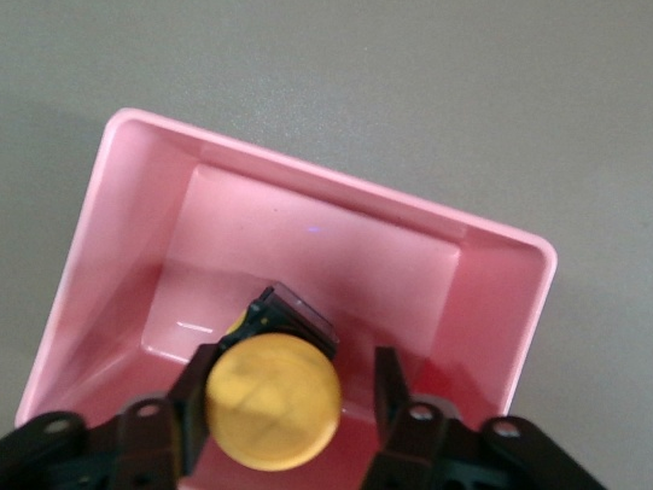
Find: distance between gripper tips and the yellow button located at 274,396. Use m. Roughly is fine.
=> The yellow button located at 274,396 sits 0.03 m from the gripper's fingertips.
